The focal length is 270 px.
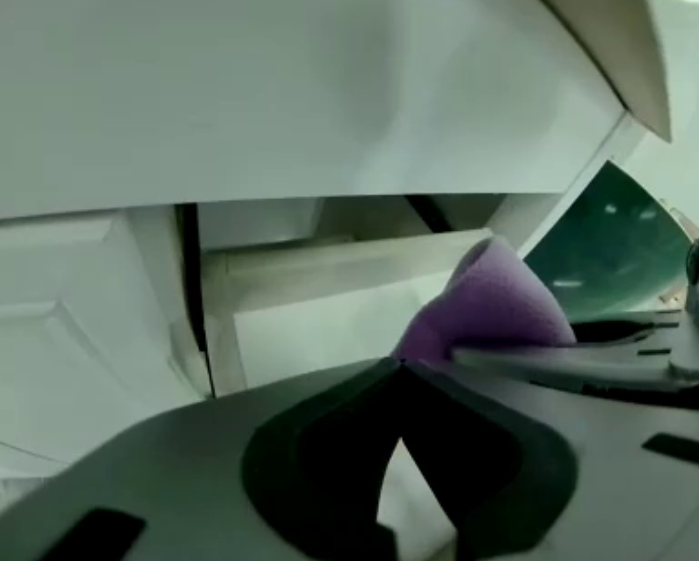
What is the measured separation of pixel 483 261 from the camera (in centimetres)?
11.5

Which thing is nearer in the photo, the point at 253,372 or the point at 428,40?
the point at 428,40

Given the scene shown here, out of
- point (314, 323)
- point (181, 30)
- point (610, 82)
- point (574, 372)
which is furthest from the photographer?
point (314, 323)

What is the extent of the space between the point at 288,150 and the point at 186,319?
119mm

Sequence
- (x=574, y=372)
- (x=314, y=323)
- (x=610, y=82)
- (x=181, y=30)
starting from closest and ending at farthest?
1. (x=181, y=30)
2. (x=574, y=372)
3. (x=610, y=82)
4. (x=314, y=323)

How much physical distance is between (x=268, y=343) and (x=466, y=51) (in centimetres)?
19.7

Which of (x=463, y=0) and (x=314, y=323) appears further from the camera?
(x=314, y=323)

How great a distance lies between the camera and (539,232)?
0.231 m

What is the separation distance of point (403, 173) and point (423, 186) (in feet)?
0.051

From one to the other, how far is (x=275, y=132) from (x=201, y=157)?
0.067 feet

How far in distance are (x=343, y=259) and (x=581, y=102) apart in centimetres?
17.7

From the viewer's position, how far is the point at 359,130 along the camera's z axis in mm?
74

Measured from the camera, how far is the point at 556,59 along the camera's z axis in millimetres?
70

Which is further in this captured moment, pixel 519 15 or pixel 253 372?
pixel 253 372

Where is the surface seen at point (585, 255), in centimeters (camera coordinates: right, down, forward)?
(67.9, -4.4, 62.4)

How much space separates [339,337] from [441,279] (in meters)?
0.127

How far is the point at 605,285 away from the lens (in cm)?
59.6

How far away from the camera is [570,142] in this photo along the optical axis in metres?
0.127

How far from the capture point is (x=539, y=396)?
0.199ft

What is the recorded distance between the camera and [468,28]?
53 millimetres

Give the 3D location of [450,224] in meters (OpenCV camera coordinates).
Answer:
(0.125, -0.067, 0.319)

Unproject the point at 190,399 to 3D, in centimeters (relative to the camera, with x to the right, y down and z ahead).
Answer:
(-12.0, 9.2, 19.8)

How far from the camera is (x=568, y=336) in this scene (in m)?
0.102
